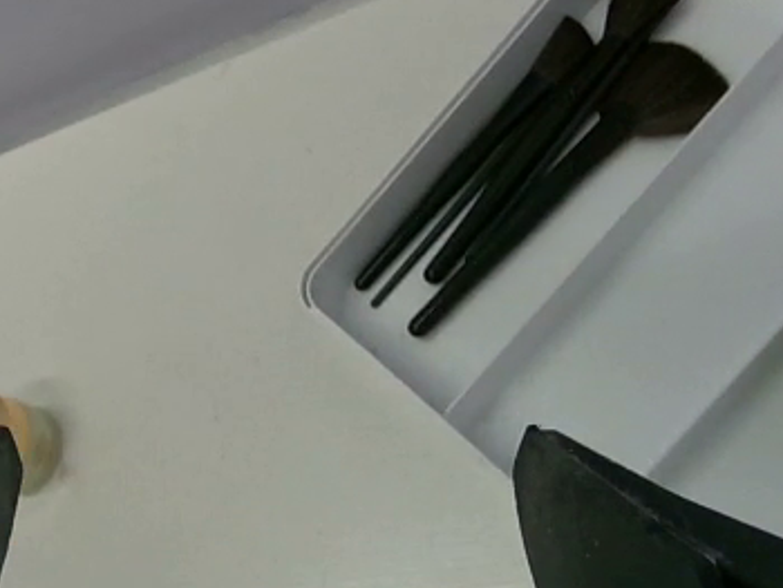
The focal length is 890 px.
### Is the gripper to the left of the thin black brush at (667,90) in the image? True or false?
true

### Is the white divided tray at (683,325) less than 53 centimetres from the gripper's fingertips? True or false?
true

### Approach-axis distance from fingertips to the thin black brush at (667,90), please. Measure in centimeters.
approximately 26.8 centimetres

